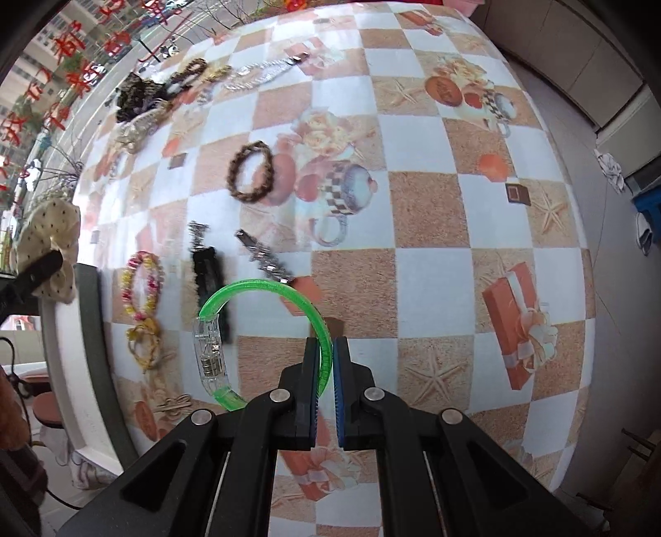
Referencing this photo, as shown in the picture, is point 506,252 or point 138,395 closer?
point 506,252

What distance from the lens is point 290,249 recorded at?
0.20 metres

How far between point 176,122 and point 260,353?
0.31 metres

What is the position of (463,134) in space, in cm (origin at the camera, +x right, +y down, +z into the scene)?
(13.1, -13.9, 18.3)

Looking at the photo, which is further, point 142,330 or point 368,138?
point 142,330

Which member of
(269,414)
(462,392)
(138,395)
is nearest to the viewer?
(269,414)

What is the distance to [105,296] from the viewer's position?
0.24 meters

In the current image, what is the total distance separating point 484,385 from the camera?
0.16 meters

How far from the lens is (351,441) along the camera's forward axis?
0.199 feet

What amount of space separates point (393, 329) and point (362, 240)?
2.78 inches

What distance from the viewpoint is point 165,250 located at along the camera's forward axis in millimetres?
223

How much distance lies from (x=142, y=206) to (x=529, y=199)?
16.15 inches

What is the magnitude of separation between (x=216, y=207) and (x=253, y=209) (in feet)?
0.14

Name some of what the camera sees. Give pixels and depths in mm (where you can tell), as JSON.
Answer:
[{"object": "braided hair tie", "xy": [251, 172]}, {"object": "star clip", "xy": [265, 257], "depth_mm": 202}, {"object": "green bangle", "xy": [265, 335]}, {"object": "black clip", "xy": [209, 275], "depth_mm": 203}, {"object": "bead bracelet", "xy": [143, 285]}]

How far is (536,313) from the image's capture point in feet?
0.51

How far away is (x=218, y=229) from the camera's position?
0.21 meters

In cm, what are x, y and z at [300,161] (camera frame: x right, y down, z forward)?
(-2.1, -10.7, 20.7)

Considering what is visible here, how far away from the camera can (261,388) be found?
0.19 meters
